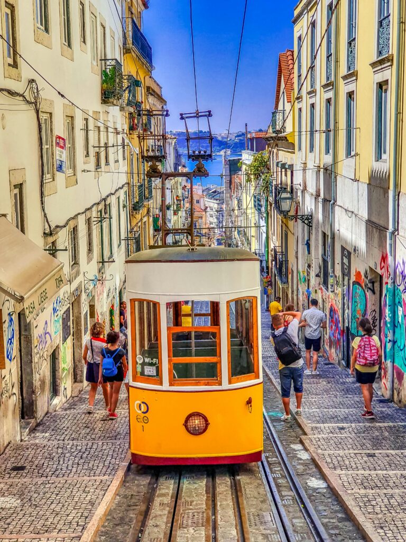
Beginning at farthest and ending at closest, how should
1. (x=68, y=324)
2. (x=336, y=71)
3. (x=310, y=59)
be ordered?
(x=310, y=59), (x=336, y=71), (x=68, y=324)

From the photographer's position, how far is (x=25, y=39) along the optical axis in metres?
11.1

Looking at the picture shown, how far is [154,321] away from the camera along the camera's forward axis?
8.16 m

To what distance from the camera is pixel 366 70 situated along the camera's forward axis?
547 inches

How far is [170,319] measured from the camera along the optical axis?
8.09 metres

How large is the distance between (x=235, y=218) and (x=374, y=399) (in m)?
52.0

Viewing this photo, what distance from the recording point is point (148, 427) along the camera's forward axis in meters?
8.20

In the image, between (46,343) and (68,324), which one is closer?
(46,343)

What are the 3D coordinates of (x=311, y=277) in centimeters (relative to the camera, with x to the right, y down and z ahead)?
(332, 19, 2217)

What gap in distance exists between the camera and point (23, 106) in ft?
35.7

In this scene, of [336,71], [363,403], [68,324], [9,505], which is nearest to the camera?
[9,505]

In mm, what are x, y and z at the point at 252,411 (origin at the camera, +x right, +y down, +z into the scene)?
(570, 1602, 8242)

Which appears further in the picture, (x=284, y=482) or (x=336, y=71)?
(x=336, y=71)

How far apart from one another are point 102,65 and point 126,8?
9.15 meters

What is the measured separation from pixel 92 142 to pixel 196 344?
11.6m

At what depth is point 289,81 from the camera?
91.6 ft

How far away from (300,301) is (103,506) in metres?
19.0

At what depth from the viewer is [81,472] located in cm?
822

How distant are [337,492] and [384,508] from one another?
635 millimetres

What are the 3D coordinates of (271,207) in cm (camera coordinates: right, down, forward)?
(342, -315, 3603)

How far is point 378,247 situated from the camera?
12633mm

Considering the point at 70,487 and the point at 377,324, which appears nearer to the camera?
the point at 70,487

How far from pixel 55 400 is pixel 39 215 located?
10.8 ft
